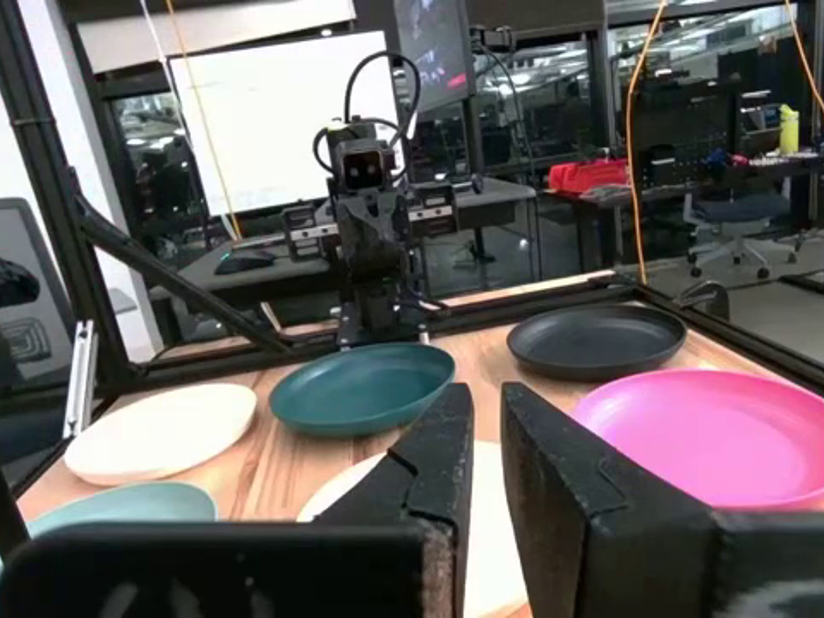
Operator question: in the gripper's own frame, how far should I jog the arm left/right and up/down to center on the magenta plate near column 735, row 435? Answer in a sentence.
You'd move 229mm right and 194mm down.

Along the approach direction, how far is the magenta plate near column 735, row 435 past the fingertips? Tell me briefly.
Close to 284mm.

